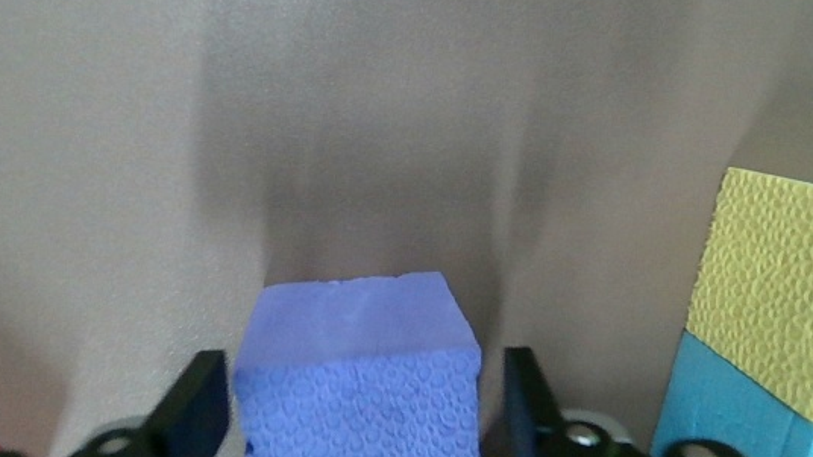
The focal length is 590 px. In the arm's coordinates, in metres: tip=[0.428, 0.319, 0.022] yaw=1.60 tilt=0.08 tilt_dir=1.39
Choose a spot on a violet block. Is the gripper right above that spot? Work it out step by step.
Violet block: pixel (357, 410)
Going straight down, the gripper lands at: (366, 366)
Error right in the picture ≈ -0.003 m
Error up in the picture ≈ 0.006 m (measured in the arm's xy plane; from this camera angle, the point appears below the landing spot)
Picture right, in the arm's axes = (cos(yaw), sin(yaw)) = (cos(1.60), sin(1.60)) = (-0.029, 1.000)
Picture up, in the arm's axes = (-sin(yaw), cos(yaw)) = (-1.000, -0.029)
Move = error right · picture right + error up · picture up = -0.003 · (-0.029, 1.000) + 0.006 · (-1.000, -0.029) = (-0.006, -0.003) m
Target = tip + move = (0.428, 0.319) + (-0.006, -0.003) = (0.422, 0.316) m
Length of the move = √((-0.006)² + (-0.003)²) = 0.007 m
Lined up (within 0.02 m)? 0.007 < 0.02, so yes
